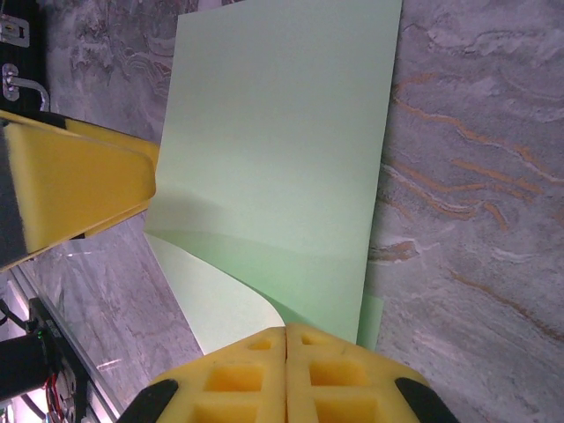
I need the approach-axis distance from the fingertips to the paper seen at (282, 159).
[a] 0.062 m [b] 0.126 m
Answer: a
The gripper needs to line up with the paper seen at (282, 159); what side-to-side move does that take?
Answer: left: 0.001 m
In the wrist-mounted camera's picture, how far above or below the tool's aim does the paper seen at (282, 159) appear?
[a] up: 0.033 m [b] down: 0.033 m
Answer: a
